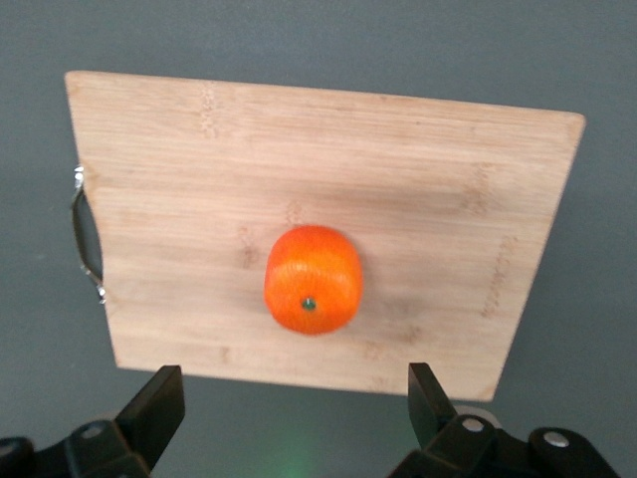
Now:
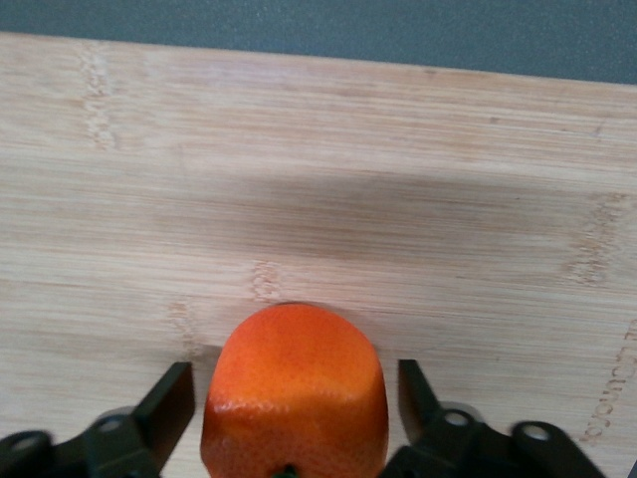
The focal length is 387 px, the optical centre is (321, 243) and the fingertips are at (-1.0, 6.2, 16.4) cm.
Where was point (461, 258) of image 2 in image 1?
[404, 199]
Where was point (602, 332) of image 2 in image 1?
[487, 243]
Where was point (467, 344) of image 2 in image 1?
[411, 252]
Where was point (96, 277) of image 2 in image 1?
[197, 211]
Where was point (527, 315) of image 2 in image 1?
[443, 233]
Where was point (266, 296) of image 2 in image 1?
[294, 222]
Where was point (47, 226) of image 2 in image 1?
[172, 181]
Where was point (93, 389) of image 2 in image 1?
[189, 282]
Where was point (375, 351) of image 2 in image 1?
[357, 254]
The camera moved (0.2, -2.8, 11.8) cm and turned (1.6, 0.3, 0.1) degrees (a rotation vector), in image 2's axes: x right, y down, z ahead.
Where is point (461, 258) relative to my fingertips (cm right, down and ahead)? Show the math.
Match in image 1: (404, 199)
Lens distortion: small
Corrected for the turn = (404, 199) rotated by (-1.6, -0.3, -0.1) degrees = (402, 210)
Parallax in x = 402 − 461 = -59 px
Pixels from centre = 402 − 321 = 81 px
Depth = (focal length × move right − pixels from centre × move ahead) ÷ parallax = (387 × 0.2 − 81 × 11.8) ÷ (-59) = (77.4 − 955.8) ÷ (-59) = -878.4 ÷ (-59) = 14.9 cm
Right of the camera = (x − centre x) × depth ÷ focal length = (461 − 321) × 14.9 ÷ 387 = 5.4 cm
Down from the camera = (y − centre y) × depth ÷ focal length = (258 − 243) × 14.9 ÷ 387 = 0.6 cm
From the fingertips = (right, down, depth) − fingertips = (5.4, 0.6, 14.9) − (-1.0, 6.2, 16.4) = (6.4, -5.6, -1.5) cm
Would closing now pinch that exact spot? no
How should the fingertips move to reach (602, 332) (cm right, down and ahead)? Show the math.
Match in image 1: (487, 243)
Lens distortion: small
Corrected for the turn = (487, 243) rotated by (-1.6, -0.3, -0.1) degrees = (485, 254)
Parallax in x = 485 − 602 = -117 px
Pixels from centre = 485 − 321 = 164 px
Depth = (focal length × move right − pixels from centre × move ahead) ÷ parallax = (387 × 0.2 − 164 × 11.8) ÷ (-117) = (77.4 − 1935.2) ÷ (-117) = -1857.8 ÷ (-117) = 15.9 cm
Right of the camera ≈ 11.7 cm
Down from the camera ≈ 3.7 cm
From the fingertips = (right, down, depth) − fingertips = (11.7, 3.7, 15.9) − (-1.0, 6.2, 16.4) = (12.7, -2.5, -0.5) cm
Would closing now pinch that exact spot? no
